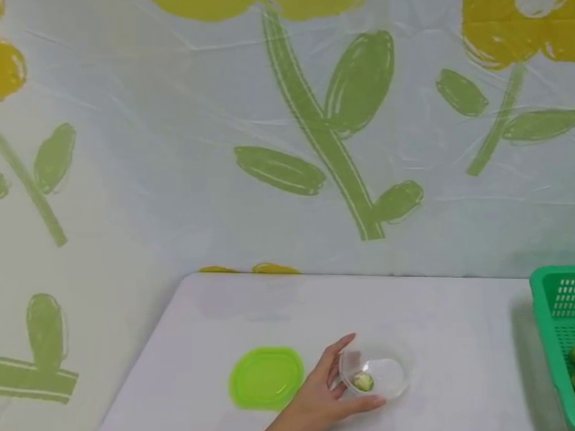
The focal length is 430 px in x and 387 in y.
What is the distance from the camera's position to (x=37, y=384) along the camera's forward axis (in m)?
0.529

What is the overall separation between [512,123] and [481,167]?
7.1 cm

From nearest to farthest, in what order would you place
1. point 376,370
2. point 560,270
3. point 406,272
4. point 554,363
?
point 554,363 < point 560,270 < point 376,370 < point 406,272

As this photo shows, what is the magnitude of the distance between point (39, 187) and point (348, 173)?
352 mm

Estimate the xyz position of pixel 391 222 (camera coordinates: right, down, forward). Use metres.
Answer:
(0.154, 0.010, 0.626)

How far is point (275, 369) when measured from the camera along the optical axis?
2.053ft

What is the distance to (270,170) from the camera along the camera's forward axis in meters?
0.590

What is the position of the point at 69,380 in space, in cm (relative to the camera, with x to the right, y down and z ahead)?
(-25.6, 22.3, 57.2)

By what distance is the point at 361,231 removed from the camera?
0.661 m

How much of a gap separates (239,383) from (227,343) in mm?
74

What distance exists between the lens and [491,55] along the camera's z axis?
1.418 feet

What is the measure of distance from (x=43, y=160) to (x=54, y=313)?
0.193m

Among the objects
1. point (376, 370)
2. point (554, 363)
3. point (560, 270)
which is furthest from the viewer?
point (376, 370)

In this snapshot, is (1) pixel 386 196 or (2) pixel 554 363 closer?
(2) pixel 554 363

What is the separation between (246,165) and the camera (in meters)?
0.592

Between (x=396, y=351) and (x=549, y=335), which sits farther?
(x=396, y=351)

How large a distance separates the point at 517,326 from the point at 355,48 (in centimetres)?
47.9

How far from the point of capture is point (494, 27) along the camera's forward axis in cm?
41.5

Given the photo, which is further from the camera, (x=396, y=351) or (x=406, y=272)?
(x=406, y=272)

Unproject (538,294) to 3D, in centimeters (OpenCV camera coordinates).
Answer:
(33.1, 11.6, 50.8)

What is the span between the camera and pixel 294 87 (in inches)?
20.33

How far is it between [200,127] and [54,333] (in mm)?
311

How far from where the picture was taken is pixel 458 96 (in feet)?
1.532
